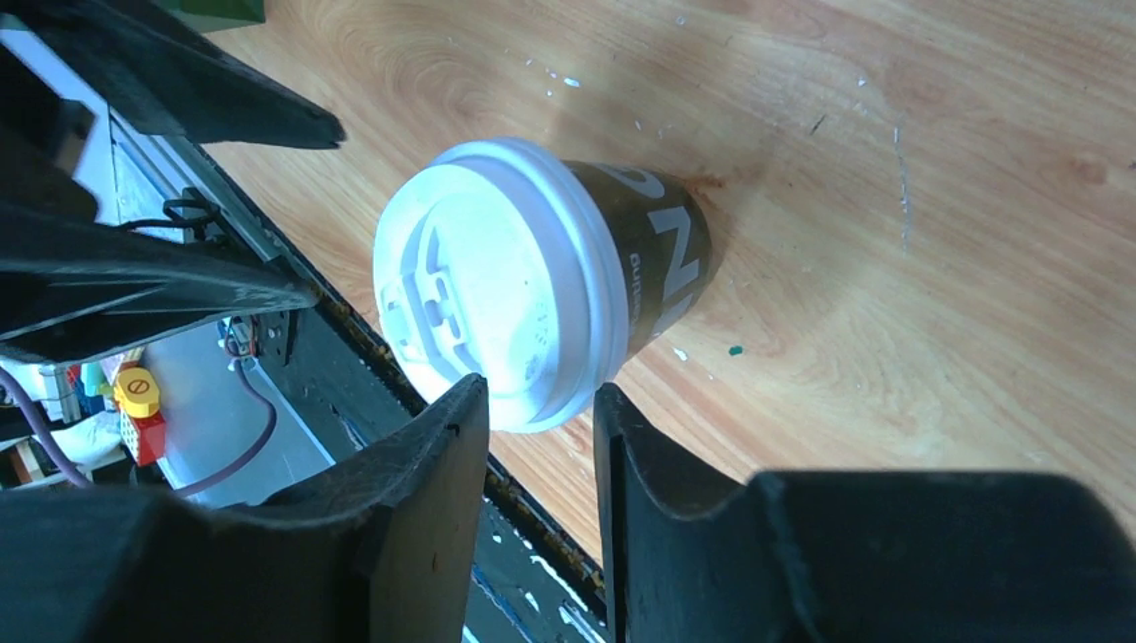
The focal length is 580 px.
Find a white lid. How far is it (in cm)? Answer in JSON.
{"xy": [499, 287], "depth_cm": 15.4}
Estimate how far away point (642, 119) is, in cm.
23.0
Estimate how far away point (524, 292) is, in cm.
14.8
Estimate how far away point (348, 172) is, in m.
0.371
